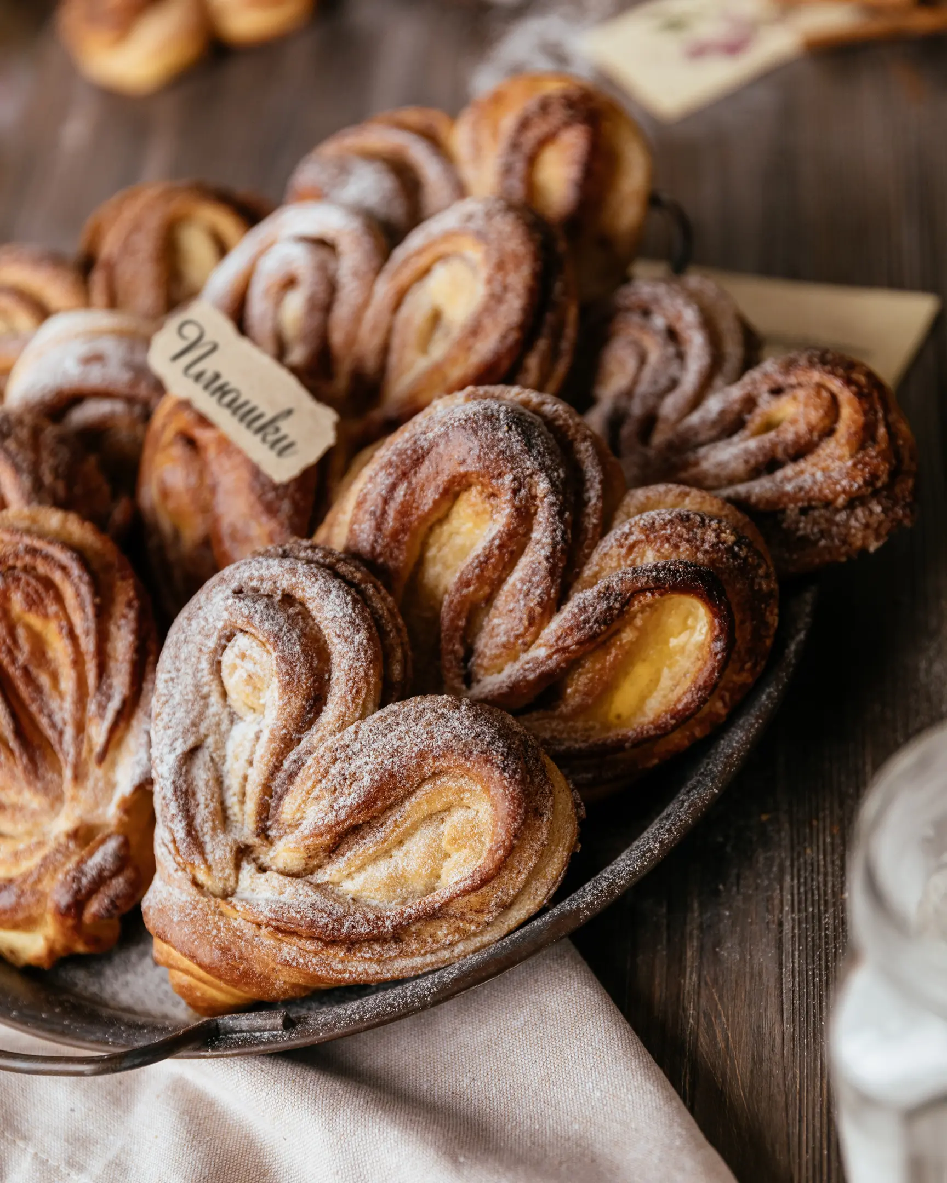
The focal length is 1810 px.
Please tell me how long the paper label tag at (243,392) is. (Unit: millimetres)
55 mm
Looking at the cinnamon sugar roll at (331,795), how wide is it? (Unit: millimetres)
103 mm
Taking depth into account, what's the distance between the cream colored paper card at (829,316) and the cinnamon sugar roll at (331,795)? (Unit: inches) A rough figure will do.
11 in
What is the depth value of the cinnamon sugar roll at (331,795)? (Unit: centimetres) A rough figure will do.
42 cm
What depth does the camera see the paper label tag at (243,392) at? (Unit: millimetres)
489 mm
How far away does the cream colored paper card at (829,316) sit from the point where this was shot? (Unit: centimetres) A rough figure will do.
59 cm
